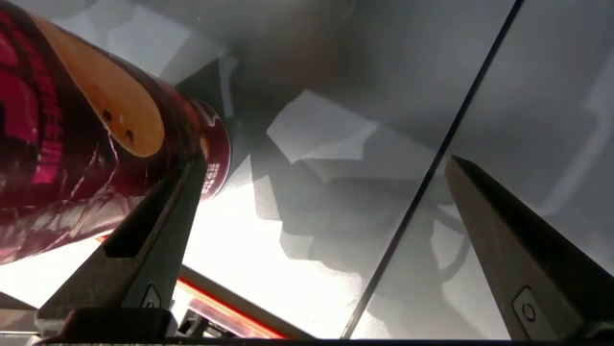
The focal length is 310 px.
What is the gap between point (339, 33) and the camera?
0.18m

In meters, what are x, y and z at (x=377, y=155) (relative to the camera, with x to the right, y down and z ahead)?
(0.040, -0.010, 0.178)

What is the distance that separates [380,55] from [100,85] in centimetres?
14.5

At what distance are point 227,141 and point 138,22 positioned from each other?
97mm

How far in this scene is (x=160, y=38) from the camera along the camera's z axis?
0.19m

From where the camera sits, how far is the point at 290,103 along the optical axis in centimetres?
18.4

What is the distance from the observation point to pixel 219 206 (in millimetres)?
185

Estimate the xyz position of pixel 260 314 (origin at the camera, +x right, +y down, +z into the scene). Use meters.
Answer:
(-0.026, 0.082, 0.180)

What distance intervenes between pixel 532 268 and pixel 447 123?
0.378 feet

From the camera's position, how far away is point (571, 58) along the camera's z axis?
0.17m

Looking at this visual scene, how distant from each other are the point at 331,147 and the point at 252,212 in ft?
0.19

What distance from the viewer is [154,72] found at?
0.628 ft

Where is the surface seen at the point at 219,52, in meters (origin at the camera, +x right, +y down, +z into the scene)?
(-0.052, -0.072, 0.188)

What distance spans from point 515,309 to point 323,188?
0.11 meters

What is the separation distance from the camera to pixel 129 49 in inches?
7.61

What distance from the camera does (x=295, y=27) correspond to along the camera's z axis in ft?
0.61

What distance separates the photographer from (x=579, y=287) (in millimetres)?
67

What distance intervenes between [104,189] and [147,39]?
145 mm
